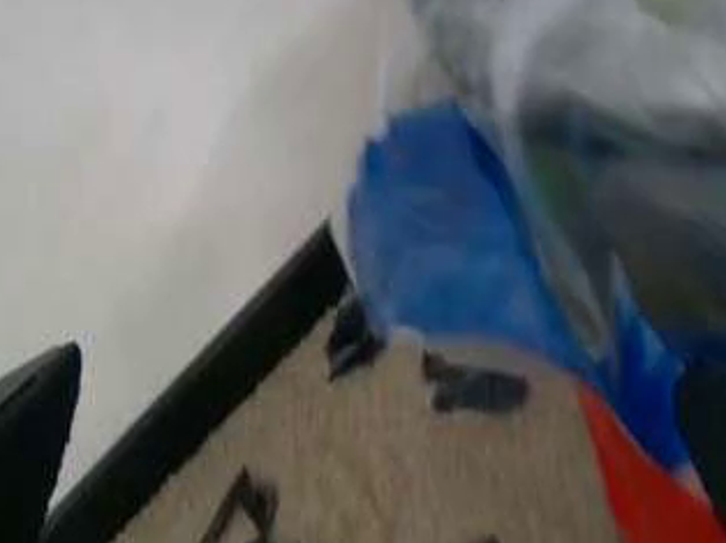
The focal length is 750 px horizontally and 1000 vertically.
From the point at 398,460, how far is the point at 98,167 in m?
0.24

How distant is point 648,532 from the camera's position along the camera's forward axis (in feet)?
1.10

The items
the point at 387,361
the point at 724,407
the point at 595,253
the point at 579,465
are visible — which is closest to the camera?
the point at 724,407

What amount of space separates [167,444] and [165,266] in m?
0.11

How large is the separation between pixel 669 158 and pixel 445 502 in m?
0.31

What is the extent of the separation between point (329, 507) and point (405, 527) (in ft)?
0.19

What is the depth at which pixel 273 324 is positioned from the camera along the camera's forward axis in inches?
22.08

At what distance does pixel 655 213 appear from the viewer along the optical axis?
175mm

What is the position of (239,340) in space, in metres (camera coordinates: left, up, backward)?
(0.092, -0.039, -0.552)

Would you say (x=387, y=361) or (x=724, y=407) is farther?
(x=387, y=361)

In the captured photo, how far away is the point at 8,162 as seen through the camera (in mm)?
437

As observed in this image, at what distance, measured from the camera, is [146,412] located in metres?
0.54

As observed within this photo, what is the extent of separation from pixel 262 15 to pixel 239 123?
0.05 m

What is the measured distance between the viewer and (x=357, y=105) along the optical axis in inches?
21.44

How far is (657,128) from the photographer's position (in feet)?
0.55

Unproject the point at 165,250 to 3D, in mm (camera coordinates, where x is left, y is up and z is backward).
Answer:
(135, 10, -506)

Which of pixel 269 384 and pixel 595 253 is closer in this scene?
pixel 595 253

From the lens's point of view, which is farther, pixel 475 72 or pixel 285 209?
pixel 285 209

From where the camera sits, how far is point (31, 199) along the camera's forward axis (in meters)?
0.45

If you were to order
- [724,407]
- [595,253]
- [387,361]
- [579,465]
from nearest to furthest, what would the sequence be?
1. [724,407]
2. [595,253]
3. [579,465]
4. [387,361]

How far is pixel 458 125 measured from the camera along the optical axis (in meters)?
0.20

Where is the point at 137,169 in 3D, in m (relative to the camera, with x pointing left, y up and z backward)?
(0.145, 0.048, -0.479)

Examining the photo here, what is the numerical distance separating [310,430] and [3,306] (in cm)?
21.2
